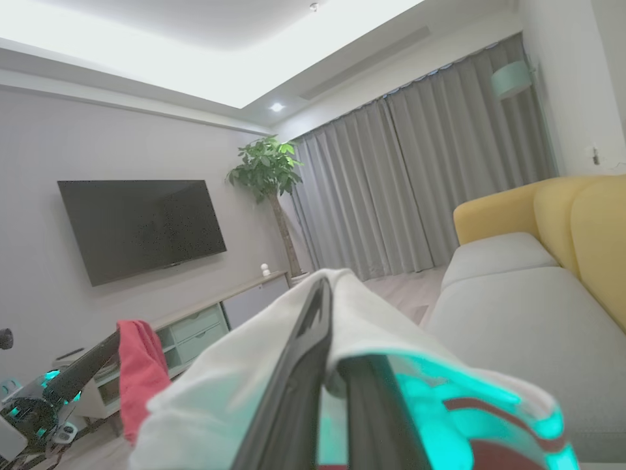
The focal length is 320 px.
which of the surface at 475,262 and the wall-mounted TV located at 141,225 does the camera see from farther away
the wall-mounted TV located at 141,225
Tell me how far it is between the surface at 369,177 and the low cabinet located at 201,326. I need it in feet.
8.6 ft
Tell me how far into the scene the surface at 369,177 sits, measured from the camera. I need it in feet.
13.1 ft
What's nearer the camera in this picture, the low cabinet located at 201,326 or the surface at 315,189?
the low cabinet located at 201,326
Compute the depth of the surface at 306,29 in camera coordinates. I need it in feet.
9.9 ft
